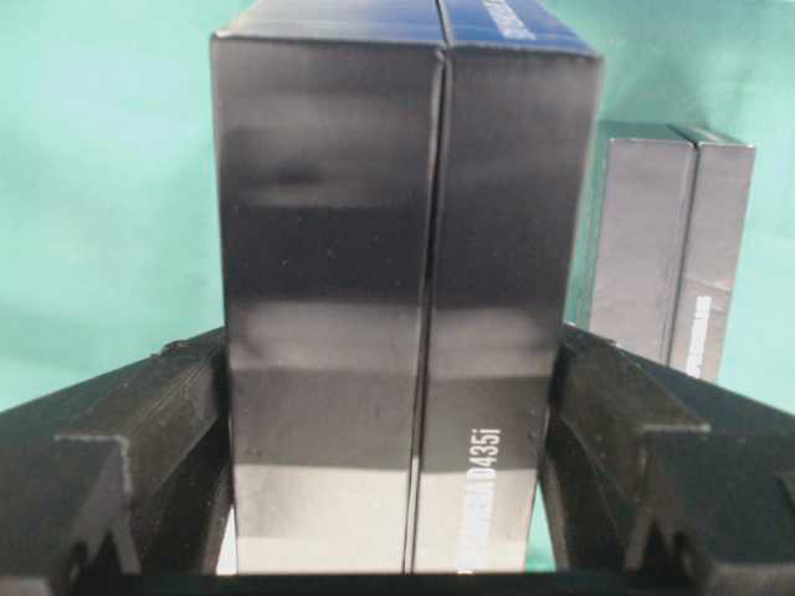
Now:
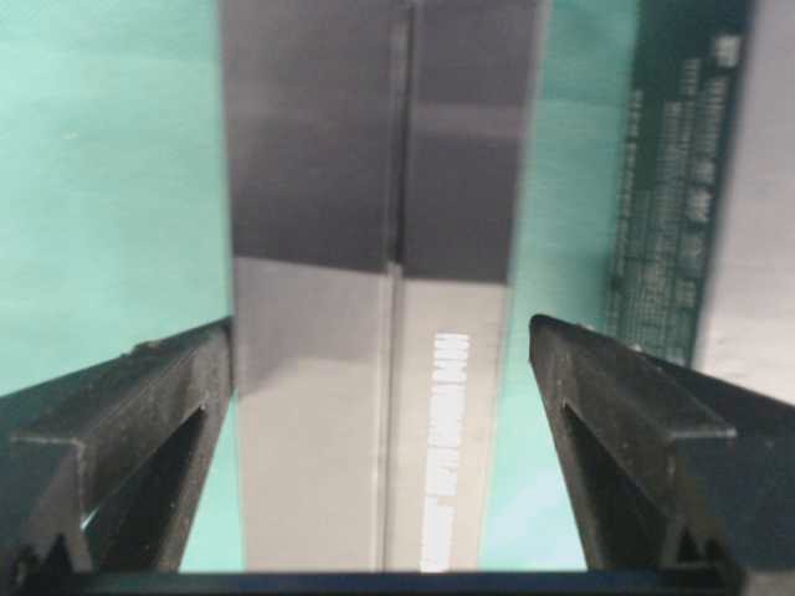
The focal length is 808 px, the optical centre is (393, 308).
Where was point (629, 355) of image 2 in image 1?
on the gripper
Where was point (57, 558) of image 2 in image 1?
on the gripper
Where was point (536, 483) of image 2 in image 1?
hidden
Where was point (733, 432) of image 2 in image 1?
on the gripper
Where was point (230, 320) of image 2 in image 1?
on the gripper
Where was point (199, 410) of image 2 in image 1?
on the gripper
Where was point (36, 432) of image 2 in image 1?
on the gripper
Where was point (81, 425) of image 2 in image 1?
on the gripper
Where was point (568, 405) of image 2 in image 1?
on the gripper
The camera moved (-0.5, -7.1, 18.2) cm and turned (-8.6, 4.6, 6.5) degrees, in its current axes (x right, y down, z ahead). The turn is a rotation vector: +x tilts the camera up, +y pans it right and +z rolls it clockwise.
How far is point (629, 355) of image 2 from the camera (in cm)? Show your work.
Match in image 1: it moves with the camera, so can't triangulate
Estimated depth ≈ 12.3 cm
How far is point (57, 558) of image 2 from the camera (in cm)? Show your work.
Match in image 1: it moves with the camera, so can't triangulate
Estimated depth ≈ 8.8 cm
